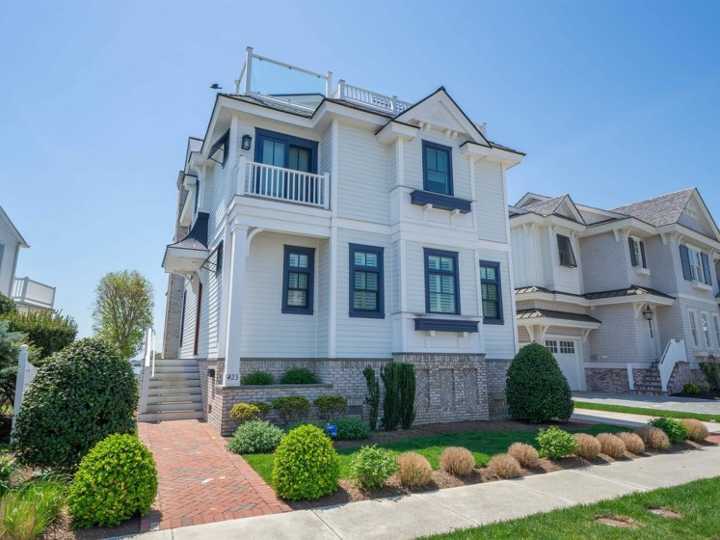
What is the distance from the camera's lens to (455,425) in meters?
11.4

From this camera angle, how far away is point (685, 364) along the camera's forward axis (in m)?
21.3

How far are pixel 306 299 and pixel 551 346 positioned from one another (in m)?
14.1

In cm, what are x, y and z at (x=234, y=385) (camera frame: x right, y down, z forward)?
(-293, 268, 997)

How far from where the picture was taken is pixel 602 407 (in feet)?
49.6

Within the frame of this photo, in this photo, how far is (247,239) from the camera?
11.0 m

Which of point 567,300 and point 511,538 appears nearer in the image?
point 511,538

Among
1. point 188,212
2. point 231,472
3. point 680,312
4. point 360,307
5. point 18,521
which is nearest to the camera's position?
point 18,521

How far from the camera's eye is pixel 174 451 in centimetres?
814

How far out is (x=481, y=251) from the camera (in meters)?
14.4

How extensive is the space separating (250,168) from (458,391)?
335 inches

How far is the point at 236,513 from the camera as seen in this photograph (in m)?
5.24

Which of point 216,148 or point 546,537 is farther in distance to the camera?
point 216,148

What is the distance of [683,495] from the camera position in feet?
20.0

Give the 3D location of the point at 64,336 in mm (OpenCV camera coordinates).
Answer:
(-8778, 1954, 12574)

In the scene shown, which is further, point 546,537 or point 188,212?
point 188,212

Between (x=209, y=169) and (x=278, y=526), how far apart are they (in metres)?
13.3

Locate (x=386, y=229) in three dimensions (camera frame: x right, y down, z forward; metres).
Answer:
(0.80, -1.23, 12.92)

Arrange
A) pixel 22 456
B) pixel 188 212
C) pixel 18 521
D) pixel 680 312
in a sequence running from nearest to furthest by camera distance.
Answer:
1. pixel 18 521
2. pixel 22 456
3. pixel 188 212
4. pixel 680 312

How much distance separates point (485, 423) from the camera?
11749mm

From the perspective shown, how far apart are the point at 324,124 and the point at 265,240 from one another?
397 cm

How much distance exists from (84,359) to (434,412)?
28.2ft

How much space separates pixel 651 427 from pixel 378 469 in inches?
275
